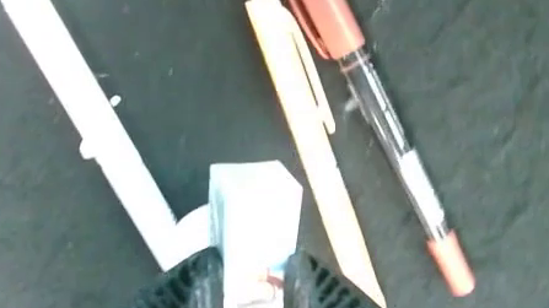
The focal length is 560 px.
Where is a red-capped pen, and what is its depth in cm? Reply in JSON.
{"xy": [375, 102], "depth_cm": 20.3}
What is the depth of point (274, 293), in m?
0.139
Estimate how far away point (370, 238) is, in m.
0.221
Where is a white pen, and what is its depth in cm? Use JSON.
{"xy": [80, 97], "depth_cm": 20.0}
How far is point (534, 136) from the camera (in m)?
0.213
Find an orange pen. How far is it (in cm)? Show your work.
Position in the image: (307, 133)
Edges: (293, 144), (333, 130)
Size in the image = √((333 − 293)² + (144 − 130)²) = 42 px
Actual size ≈ 1.6 cm
Distance = focal length × actual size / size in the image = 560 × 1.6 / 42 = 21.3 cm
